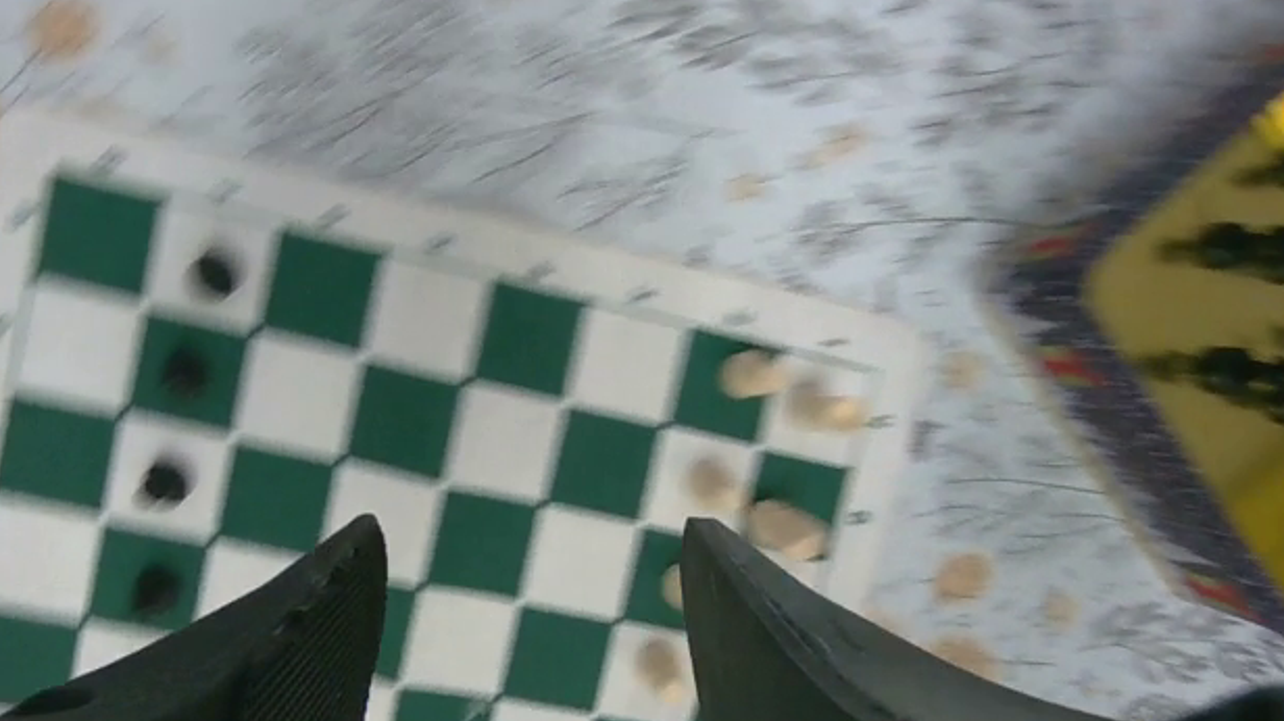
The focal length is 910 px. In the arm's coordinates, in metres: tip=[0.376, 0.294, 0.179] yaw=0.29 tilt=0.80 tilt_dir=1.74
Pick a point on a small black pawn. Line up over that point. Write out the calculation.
Small black pawn: pixel (215, 267)
Going straight down, the gripper lands at: (482, 440)
Error right in the image ~ -0.088 m
Error up in the image ~ 0.061 m
Image right, in the arm's axes = (cos(yaw), sin(yaw)) = (cos(0.29), sin(0.29)) = (0.958, 0.286)
Image up, in the arm's axes = (-sin(yaw), cos(yaw)) = (-0.286, 0.958)
Move = error right * image right + error up * image up = -0.088 * (0.958, 0.286) + 0.061 * (-0.286, 0.958) = (-0.102, 0.033) m
Target = tip + move = (0.376, 0.294) + (-0.102, 0.033) = (0.274, 0.327) m
Distance to move = sqrt((-0.102)**2 + 0.033**2) = 0.107 m
Lined up to begin with (within 0.02 m)? 0.107 >= 0.02, so no
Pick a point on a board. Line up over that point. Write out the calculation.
Board: pixel (455, 378)
Going straight down, the gripper lands at: (482, 440)
Error right in the image ~ -0.009 m
Error up in the image ~ 0.022 m
Image right, in the arm's axes = (cos(yaw), sin(yaw)) = (cos(0.29), sin(0.29)) = (0.958, 0.286)
Image up, in the arm's axes = (-sin(yaw), cos(yaw)) = (-0.286, 0.958)
Move = error right * image right + error up * image up = -0.009 * (0.958, 0.286) + 0.022 * (-0.286, 0.958) = (-0.015, 0.019) m
Target = tip + move = (0.376, 0.294) + (-0.015, 0.019) = (0.361, 0.313) m
Distance to move = sqrt((-0.015)**2 + 0.019**2) = 0.024 m
Lined up to begin with (within 0.02 m)? 0.024 >= 0.02, so no
